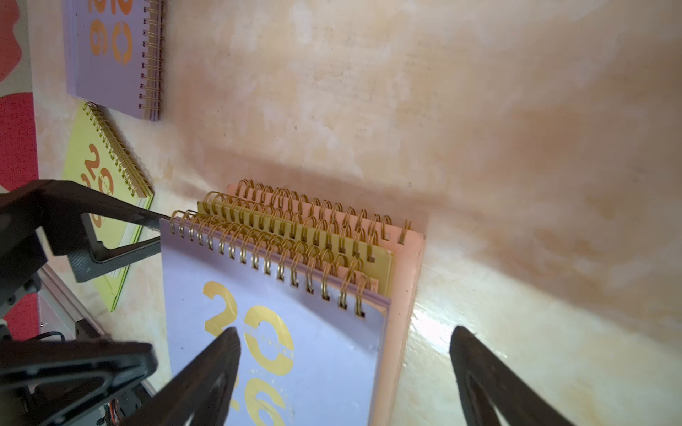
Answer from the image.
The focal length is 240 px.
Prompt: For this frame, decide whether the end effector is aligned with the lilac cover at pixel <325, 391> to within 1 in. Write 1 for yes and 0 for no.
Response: 0

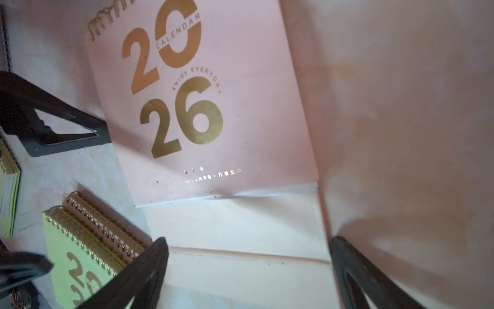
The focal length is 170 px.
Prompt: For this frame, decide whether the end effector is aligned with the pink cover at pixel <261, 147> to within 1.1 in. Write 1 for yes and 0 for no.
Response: 0

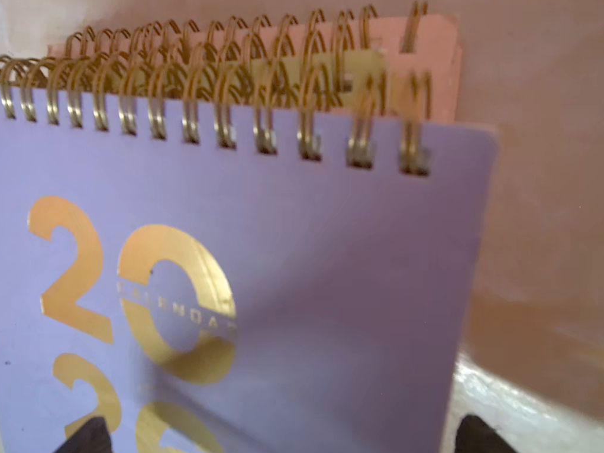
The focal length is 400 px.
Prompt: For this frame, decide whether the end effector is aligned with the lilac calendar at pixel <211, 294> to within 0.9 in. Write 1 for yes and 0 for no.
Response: 0

